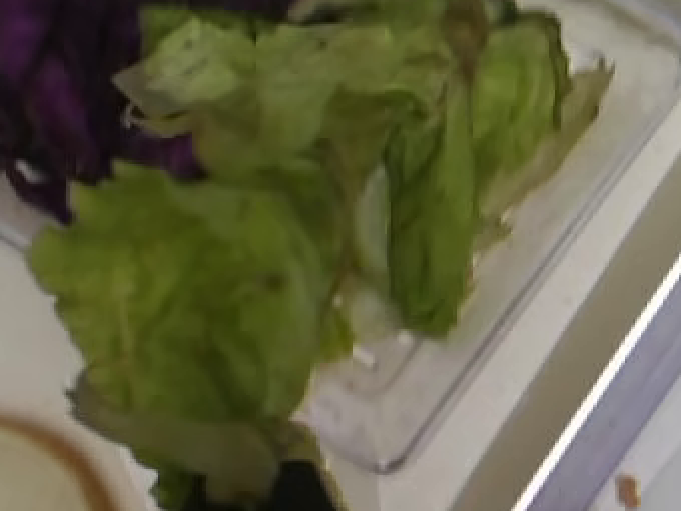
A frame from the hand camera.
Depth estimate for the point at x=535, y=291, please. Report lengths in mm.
Approx. 291 millimetres.
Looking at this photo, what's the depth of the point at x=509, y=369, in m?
Approx. 0.294 metres.
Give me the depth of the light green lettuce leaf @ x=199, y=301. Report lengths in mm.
Approx. 108 millimetres.
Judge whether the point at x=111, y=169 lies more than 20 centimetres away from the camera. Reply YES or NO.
YES.
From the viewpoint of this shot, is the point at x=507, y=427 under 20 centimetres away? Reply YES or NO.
NO.
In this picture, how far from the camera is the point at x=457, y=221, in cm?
Approx. 25.9 centimetres.
